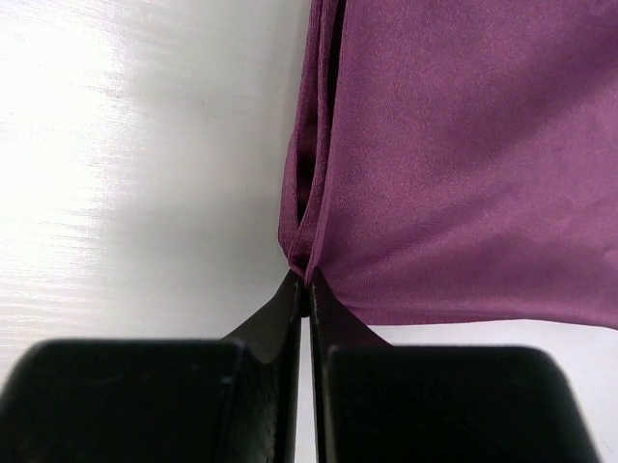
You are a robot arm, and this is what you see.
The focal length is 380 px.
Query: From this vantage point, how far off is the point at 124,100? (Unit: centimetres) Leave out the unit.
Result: 11.2
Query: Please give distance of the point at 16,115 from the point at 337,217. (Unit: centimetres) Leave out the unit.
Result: 10.4
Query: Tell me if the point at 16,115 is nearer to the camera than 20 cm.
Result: Yes.
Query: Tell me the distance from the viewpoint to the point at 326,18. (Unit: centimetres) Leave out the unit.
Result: 11.5
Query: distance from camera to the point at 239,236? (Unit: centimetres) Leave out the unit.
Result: 14.0
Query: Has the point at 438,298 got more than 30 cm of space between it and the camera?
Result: No.
